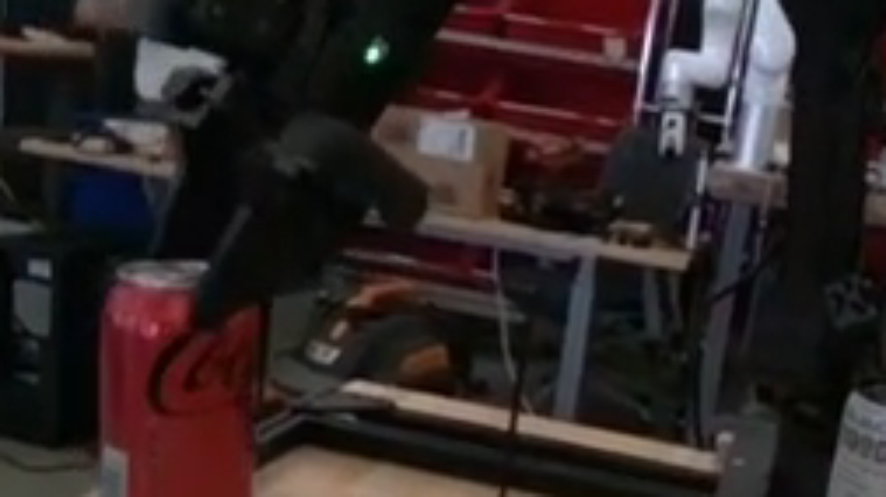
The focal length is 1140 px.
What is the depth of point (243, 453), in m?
0.521
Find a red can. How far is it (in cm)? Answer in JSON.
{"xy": [176, 372], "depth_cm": 48.6}
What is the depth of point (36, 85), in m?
3.912
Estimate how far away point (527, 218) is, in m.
3.171
